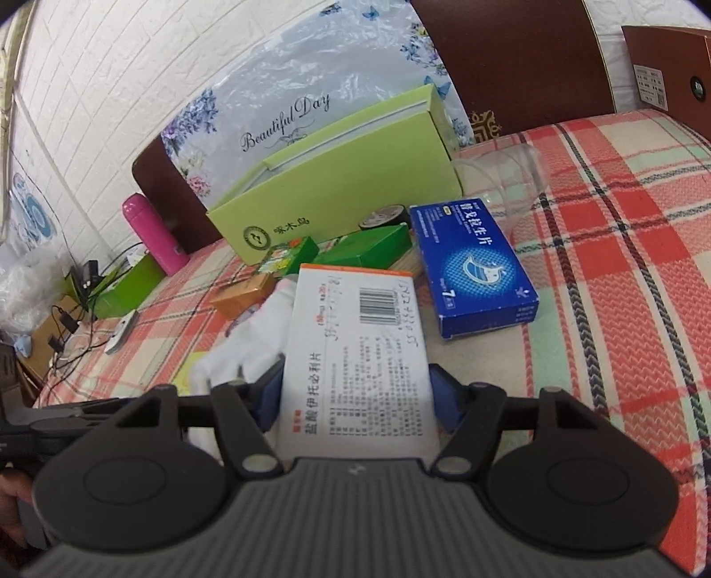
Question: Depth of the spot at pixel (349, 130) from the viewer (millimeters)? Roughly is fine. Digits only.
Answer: 404

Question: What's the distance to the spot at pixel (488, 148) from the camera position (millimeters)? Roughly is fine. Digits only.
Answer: 334

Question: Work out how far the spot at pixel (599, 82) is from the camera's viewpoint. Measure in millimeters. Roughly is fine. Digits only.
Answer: 264

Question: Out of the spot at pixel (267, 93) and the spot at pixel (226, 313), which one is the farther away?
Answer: spot at pixel (267, 93)

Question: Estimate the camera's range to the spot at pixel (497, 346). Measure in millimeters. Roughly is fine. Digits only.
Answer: 165

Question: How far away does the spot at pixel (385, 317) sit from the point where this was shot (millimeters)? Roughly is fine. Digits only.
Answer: 156

